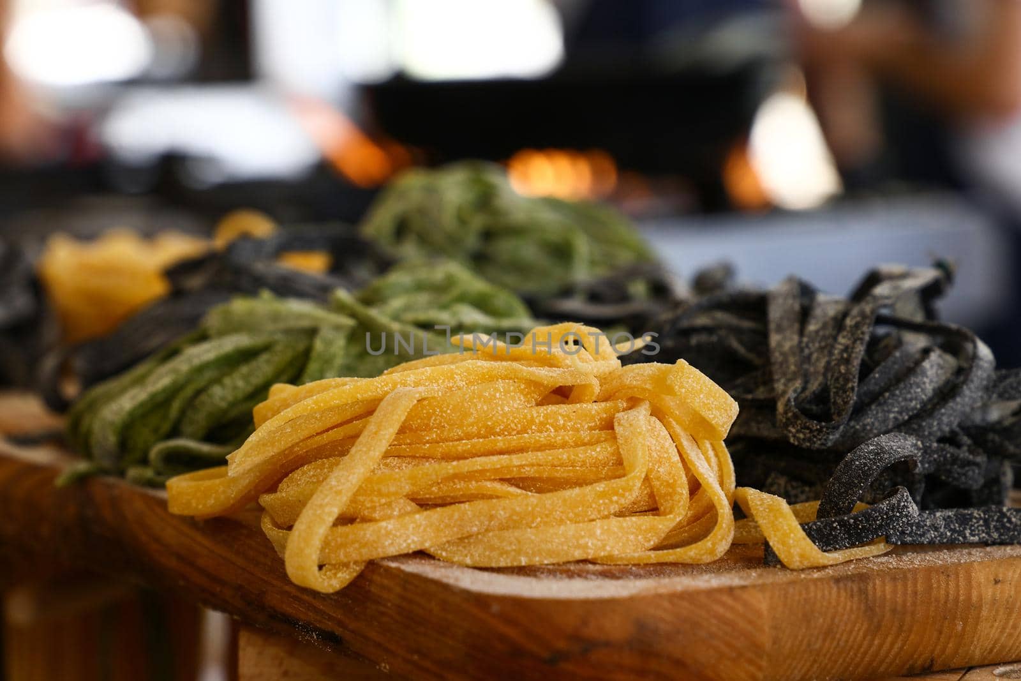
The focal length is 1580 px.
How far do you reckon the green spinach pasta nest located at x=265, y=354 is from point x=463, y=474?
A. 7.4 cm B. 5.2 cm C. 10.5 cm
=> A. 7.4 cm
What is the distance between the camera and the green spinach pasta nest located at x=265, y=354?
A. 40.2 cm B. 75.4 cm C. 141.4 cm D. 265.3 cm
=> A. 40.2 cm
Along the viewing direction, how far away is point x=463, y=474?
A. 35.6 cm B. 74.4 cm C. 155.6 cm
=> A. 35.6 cm
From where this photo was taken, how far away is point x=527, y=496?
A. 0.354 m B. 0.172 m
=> A. 0.354 m
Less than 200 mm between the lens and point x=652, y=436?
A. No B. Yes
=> A. No
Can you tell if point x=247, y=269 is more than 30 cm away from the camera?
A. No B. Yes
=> B. Yes
